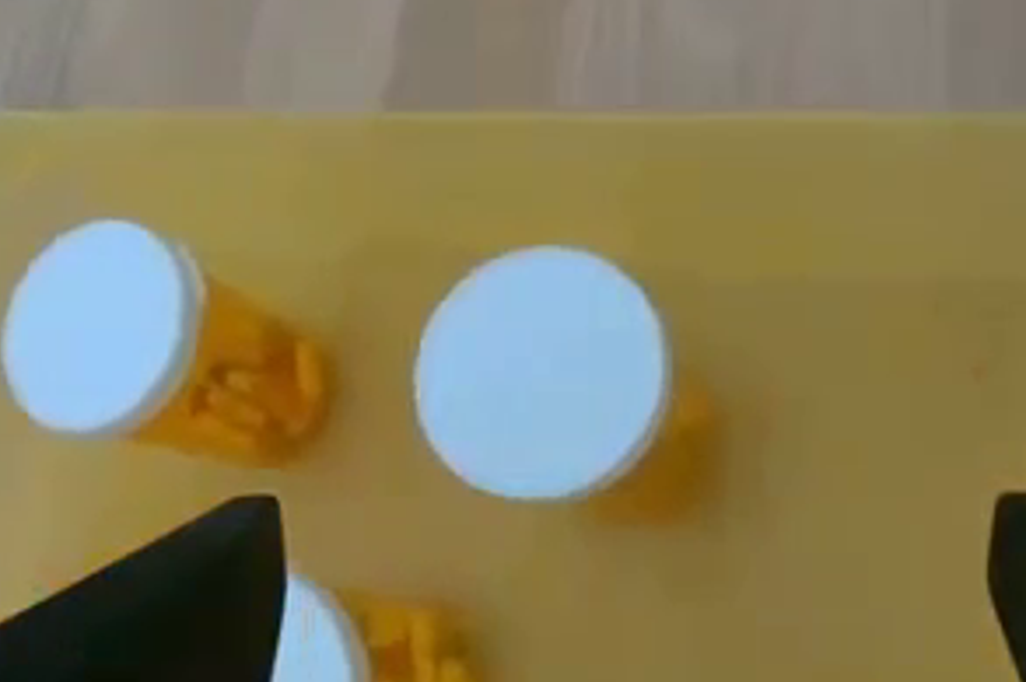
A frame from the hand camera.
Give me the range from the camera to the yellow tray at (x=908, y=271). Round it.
About 24 centimetres.
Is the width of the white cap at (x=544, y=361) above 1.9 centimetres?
yes
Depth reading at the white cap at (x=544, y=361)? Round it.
About 19 centimetres from the camera.
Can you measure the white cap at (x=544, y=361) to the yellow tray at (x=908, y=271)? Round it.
Around 10 centimetres.
